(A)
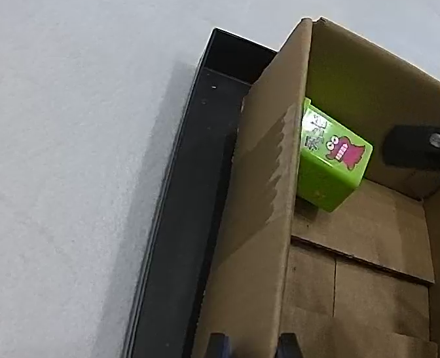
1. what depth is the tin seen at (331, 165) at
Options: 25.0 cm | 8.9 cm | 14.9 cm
25.0 cm
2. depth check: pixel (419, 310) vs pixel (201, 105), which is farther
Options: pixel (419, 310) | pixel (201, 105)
pixel (201, 105)
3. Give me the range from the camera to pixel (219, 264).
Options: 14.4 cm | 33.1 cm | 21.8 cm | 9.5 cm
21.8 cm
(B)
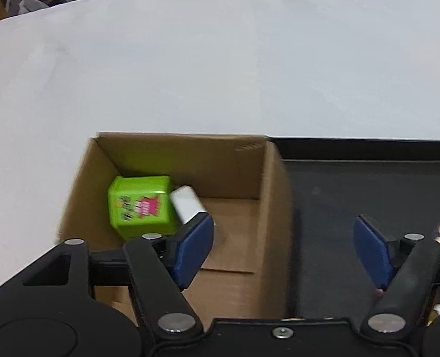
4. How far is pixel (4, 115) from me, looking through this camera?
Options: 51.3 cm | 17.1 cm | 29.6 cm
51.3 cm
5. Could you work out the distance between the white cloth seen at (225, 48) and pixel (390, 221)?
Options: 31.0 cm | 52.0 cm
31.0 cm
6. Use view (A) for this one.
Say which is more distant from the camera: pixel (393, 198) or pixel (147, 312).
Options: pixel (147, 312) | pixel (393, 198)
pixel (393, 198)
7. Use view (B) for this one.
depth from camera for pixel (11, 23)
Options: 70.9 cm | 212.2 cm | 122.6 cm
70.9 cm
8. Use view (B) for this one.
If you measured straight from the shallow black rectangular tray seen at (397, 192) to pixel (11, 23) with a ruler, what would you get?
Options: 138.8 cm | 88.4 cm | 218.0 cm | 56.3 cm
88.4 cm
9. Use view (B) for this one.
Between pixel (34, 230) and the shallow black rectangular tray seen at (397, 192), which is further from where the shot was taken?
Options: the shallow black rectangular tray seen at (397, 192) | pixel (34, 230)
pixel (34, 230)
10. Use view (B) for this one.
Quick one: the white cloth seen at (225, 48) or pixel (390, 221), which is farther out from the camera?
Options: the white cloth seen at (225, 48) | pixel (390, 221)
the white cloth seen at (225, 48)
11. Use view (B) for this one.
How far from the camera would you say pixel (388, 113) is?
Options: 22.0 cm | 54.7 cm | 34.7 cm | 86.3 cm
34.7 cm
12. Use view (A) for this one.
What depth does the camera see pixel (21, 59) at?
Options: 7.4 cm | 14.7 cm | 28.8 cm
28.8 cm
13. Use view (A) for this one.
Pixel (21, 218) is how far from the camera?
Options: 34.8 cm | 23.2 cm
23.2 cm
